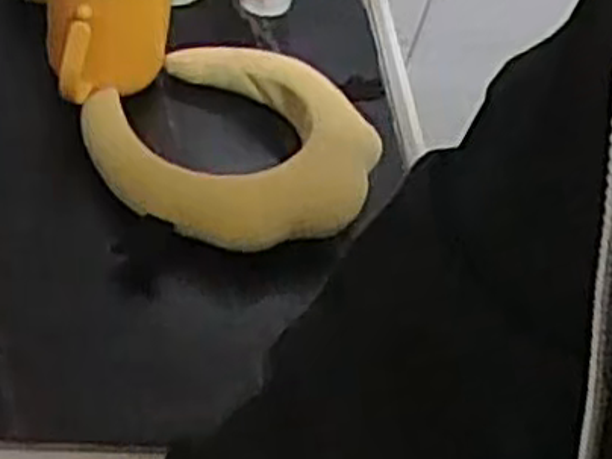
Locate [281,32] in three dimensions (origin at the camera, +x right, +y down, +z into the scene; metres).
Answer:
(-0.022, -0.155, 0.796)

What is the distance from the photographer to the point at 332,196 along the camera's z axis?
625 millimetres

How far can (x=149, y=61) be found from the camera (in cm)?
66.0

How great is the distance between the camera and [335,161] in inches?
25.01

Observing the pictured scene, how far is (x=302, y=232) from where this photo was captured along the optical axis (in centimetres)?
61.0

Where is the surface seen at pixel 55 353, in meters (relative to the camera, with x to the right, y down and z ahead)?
(-0.141, 0.070, 0.541)

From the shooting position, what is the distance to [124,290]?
575 millimetres

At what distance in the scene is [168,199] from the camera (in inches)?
23.37

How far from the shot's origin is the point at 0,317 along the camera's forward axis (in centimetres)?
53.8

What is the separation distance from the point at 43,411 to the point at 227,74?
10.85 inches

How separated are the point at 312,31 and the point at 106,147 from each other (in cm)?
26.8

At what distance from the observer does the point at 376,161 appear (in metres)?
0.649

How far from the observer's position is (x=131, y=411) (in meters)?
0.554

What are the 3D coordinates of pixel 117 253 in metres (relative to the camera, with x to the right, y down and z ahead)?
(-0.114, 0.015, 0.587)

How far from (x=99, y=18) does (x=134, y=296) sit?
0.574 ft
